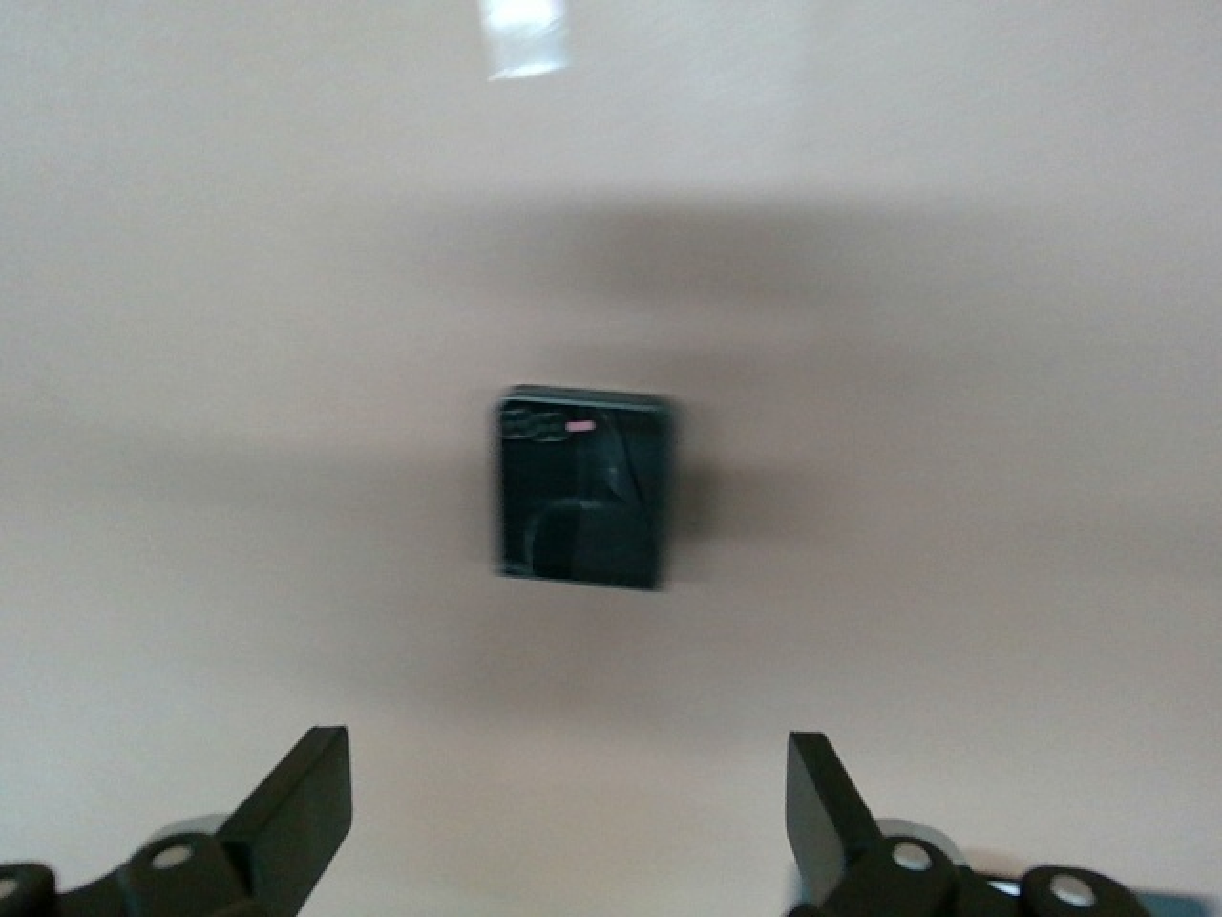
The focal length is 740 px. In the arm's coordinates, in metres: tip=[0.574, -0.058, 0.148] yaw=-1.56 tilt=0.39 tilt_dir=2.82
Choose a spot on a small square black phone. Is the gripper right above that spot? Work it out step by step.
Small square black phone: at (583, 488)
Where the gripper would land: (637, 466)
Offset right in the image ≈ -0.022 m
Offset up in the image ≈ -0.010 m
Image right, in the arm's axes = (cos(yaw), sin(yaw)) = (cos(-1.56), sin(-1.56)) = (0.011, -1.000)
Image up, in the arm's axes = (-sin(yaw), cos(yaw)) = (1.000, 0.011)
Move = offset right · image right + offset up · image up = -0.022 · (0.011, -1.000) + (-0.010) · (1.000, 0.011) = (-0.010, 0.022) m
Goal = tip + move = (0.574, -0.058) + (-0.010, 0.022) = (0.564, -0.036) m
Length of the move = √((-0.010)² + 0.022²) = 0.024 m
Lined up (within 0.02 m)? 0.024 ≥ 0.02, so no
